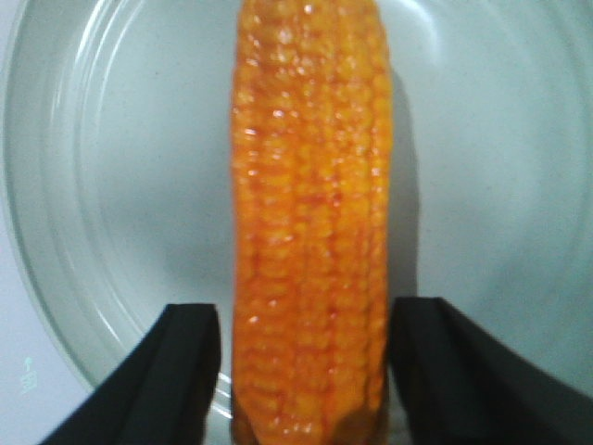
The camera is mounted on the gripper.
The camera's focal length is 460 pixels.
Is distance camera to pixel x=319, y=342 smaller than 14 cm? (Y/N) Y
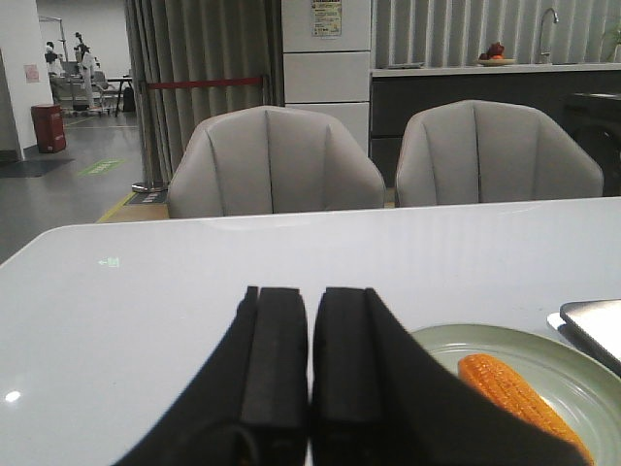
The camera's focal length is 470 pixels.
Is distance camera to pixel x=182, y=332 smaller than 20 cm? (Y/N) N
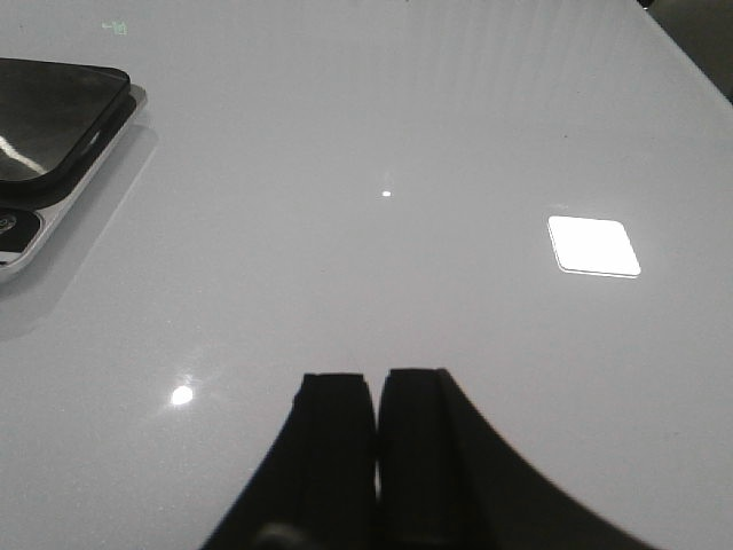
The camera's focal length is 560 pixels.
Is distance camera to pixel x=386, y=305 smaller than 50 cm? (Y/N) Y
